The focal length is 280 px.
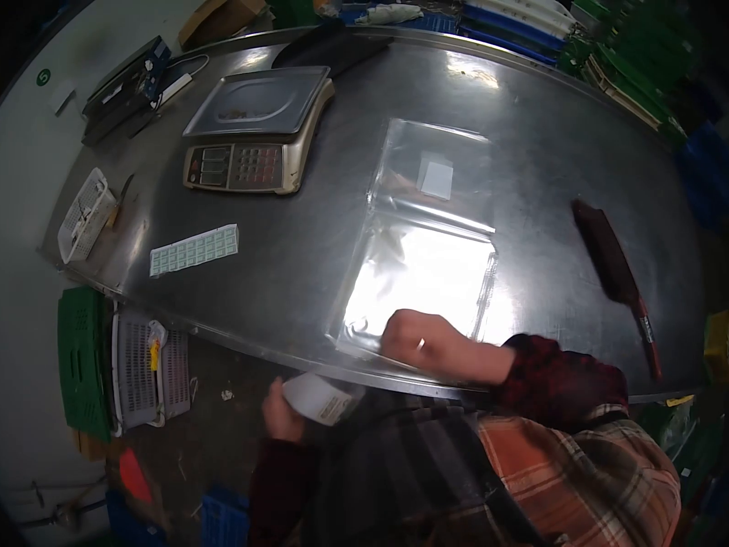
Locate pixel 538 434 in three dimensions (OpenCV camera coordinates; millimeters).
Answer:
(155, 142, 183)

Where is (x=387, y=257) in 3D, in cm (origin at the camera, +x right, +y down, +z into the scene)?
(4.3, -3.0, 53.1)

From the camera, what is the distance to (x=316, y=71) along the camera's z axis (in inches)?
21.56

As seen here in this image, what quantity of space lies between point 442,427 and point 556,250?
483 millimetres

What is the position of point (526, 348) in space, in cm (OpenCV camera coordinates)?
(19.0, 8.7, 28.1)

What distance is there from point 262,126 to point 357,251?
0.34 metres

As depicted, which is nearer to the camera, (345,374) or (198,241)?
(345,374)

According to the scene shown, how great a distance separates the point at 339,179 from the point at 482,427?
531 millimetres

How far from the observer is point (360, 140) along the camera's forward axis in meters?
0.60

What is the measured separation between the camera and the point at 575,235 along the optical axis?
52.1 centimetres

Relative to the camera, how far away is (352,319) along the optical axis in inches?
19.67

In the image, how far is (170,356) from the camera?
1074 millimetres

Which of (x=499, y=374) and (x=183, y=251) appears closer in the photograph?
(x=499, y=374)

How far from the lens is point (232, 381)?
1228mm

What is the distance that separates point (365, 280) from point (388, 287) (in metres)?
0.04

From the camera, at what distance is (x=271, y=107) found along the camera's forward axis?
0.53m

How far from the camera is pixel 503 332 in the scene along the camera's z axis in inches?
18.66

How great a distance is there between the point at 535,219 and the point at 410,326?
0.45 m

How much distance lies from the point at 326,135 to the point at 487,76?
1.876ft

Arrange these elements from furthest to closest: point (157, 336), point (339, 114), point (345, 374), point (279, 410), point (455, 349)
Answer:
point (157, 336)
point (339, 114)
point (345, 374)
point (279, 410)
point (455, 349)

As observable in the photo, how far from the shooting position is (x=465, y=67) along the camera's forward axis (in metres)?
0.67

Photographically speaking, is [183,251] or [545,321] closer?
[545,321]

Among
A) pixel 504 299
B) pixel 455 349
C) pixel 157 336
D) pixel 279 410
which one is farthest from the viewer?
pixel 157 336
